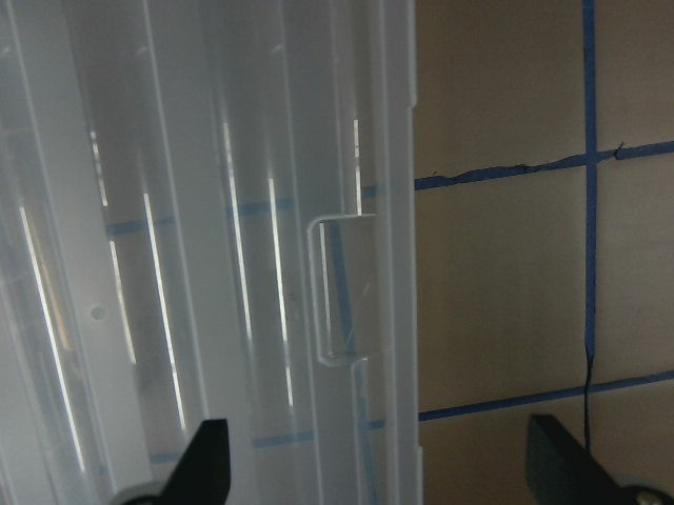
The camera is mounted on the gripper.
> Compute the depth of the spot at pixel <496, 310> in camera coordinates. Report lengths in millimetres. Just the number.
471
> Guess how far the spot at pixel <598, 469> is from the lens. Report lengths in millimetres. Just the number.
113
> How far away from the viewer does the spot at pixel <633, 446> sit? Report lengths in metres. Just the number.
0.524
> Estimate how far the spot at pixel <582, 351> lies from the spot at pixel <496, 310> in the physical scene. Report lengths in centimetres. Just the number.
10.4
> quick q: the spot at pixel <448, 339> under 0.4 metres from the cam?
No.
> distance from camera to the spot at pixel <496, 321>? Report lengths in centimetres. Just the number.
47.4
